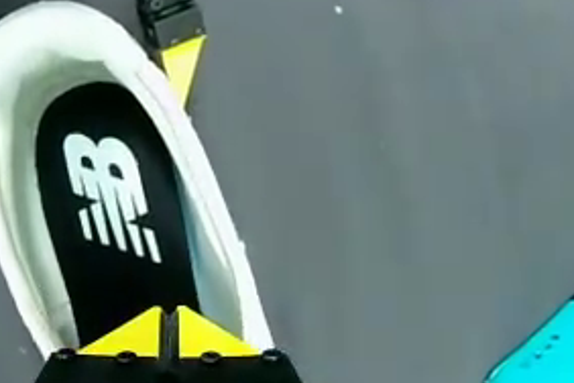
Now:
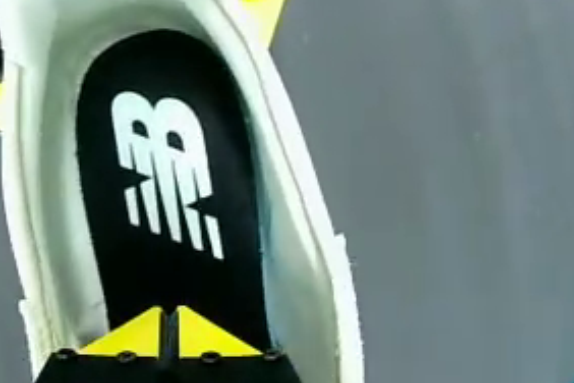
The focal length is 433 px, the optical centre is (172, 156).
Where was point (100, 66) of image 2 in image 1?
[52, 112]
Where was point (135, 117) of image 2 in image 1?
[82, 153]
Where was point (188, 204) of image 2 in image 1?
[129, 221]
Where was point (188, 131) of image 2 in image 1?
[125, 163]
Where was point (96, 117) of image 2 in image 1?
[51, 154]
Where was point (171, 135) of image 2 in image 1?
[112, 167]
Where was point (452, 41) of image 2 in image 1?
[366, 59]
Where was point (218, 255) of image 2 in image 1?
[157, 260]
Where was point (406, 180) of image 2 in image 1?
[323, 184]
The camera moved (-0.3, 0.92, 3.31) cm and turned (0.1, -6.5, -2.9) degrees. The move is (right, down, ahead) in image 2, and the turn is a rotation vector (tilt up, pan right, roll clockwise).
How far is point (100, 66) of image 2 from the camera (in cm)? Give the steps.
In image 1: (52, 112)
Lens distortion: small
Without the rotation = (52, 112) rotated by (-0.1, 6.5, 2.9) degrees = (106, 109)
Disparity in y = 109 − 66 = 43 px
Pixels from centre = 109 − 156 = -47 px
Depth = (focal length × move down − pixels from centre × move ahead) / disparity = (433 × 0.92 − (-47) × 3.31) / 43 = (398.36 − (-155.57)) / 43 = 553.93 / 43 = 12.9 cm
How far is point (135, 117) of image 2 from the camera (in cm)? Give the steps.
In image 1: (82, 153)
Lens distortion: small
Without the rotation = (82, 153) rotated by (-0.1, 6.5, 2.9) degrees = (132, 151)
Disparity in y = 151 − 117 = 34 px
Pixels from centre = 151 − 156 = -5 px
Depth = (focal length × move down − pixels from centre × move ahead) / disparity = (433 × 0.92 − (-5) × 3.31) / 34 = (398.36 − (-16.55)) / 34 = 414.91 / 34 = 12.2 cm
